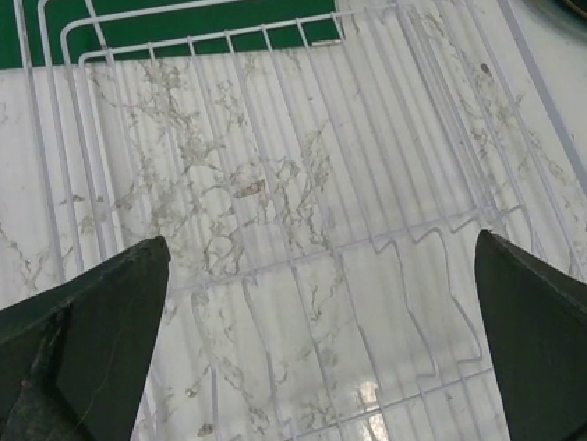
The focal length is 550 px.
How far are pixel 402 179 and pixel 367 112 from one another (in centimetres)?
6.3

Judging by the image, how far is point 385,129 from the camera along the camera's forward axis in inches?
17.43

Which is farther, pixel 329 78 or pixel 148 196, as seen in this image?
pixel 329 78

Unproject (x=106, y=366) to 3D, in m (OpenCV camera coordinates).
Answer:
(-0.038, 0.029, 0.115)

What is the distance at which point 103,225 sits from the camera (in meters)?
0.394

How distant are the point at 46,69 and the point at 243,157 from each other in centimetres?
16.1

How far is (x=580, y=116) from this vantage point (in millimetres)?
471

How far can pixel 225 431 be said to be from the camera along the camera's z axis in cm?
36.7

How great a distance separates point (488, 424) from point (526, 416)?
31.0 cm

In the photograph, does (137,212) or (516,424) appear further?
(137,212)

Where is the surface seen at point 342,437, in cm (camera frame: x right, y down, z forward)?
(3.3, 14.4, 37.3)

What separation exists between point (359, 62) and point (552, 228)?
0.212 meters

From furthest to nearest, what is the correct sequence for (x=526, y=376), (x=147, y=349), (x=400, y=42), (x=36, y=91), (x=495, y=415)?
(x=400, y=42)
(x=36, y=91)
(x=495, y=415)
(x=147, y=349)
(x=526, y=376)

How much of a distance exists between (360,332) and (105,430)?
29.4cm

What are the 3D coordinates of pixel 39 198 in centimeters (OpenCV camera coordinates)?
(-17.8, -1.6, 39.4)

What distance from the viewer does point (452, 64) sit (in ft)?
1.539

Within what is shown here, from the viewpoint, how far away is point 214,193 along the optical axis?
0.410 metres

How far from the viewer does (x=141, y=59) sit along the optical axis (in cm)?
43.3

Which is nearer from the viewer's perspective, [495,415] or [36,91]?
[495,415]

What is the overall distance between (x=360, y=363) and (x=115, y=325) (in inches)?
11.57

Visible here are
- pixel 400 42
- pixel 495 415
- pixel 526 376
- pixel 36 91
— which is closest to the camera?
pixel 526 376

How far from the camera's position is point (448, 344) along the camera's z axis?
40.0 cm

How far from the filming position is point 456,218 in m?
0.428
